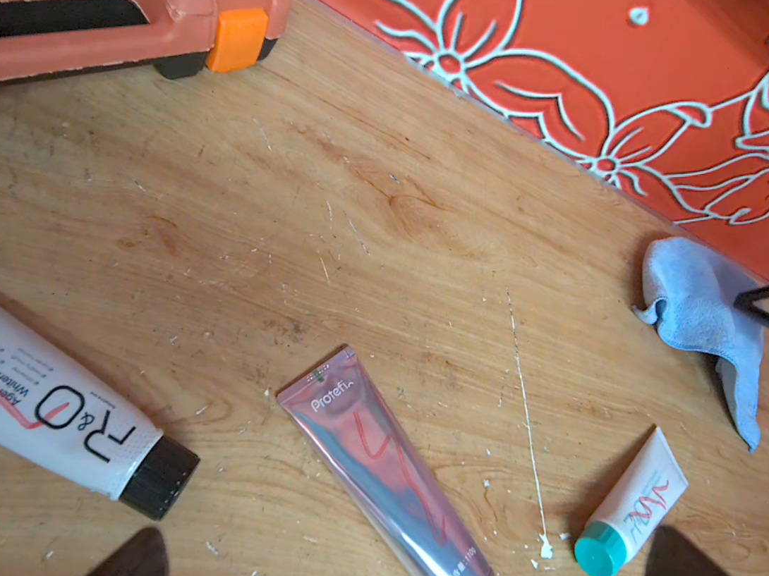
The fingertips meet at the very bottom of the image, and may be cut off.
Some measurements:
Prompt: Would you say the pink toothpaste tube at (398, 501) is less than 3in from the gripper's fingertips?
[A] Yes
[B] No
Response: [B]

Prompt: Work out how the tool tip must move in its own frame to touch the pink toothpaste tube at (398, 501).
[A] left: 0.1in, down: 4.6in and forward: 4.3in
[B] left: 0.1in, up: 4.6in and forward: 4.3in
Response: [A]

